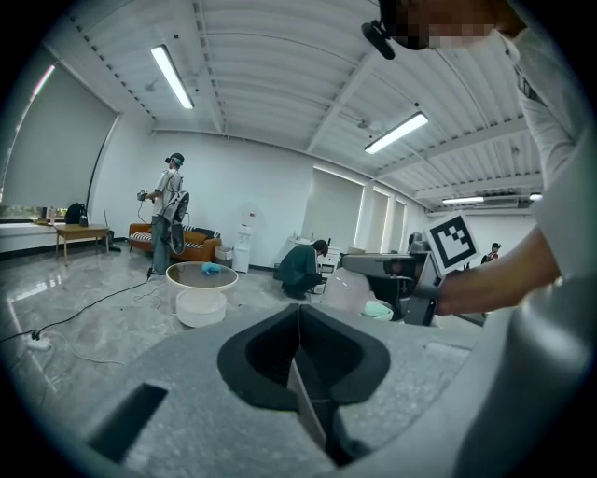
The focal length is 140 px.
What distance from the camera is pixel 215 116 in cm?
189.0

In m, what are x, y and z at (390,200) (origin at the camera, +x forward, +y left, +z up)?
(3.908, -2.840, 1.090)

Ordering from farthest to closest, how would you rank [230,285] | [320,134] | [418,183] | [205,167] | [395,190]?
[395,190]
[418,183]
[205,167]
[320,134]
[230,285]

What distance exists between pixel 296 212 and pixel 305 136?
165.8 centimetres

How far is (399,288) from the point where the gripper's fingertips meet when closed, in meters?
0.170

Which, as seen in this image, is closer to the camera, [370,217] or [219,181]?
[219,181]

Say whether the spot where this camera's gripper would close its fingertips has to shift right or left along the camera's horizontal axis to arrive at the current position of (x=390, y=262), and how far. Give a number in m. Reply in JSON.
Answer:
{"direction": "right", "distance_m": 0.113}

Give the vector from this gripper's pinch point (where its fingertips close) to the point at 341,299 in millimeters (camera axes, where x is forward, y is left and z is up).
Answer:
(102, -61, -51)

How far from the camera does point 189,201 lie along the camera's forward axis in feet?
8.272

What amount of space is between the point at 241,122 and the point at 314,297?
3668mm

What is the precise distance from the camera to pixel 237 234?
8.219ft

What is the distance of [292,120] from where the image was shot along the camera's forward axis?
2.196m

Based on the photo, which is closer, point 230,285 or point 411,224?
point 230,285

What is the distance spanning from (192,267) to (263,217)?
1.953m

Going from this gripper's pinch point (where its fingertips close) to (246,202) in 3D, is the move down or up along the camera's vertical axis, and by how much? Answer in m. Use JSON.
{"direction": "up", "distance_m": 0.754}

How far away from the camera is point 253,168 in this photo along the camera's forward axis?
9.270 feet

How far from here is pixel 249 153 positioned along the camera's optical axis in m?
2.773

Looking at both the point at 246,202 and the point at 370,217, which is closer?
the point at 246,202

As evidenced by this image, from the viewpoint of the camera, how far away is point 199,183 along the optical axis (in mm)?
2546

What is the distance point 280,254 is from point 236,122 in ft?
9.891

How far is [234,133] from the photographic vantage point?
2479mm

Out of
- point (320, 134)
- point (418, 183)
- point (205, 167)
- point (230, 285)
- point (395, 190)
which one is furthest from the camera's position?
point (395, 190)

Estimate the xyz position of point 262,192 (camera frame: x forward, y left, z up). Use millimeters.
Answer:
(2917, 795, 912)

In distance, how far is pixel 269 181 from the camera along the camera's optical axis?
2.935m

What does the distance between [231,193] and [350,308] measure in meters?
3.126

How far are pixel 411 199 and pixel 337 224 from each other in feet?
10.334

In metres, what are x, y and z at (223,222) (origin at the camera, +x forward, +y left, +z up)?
(2.757, 1.602, 0.262)
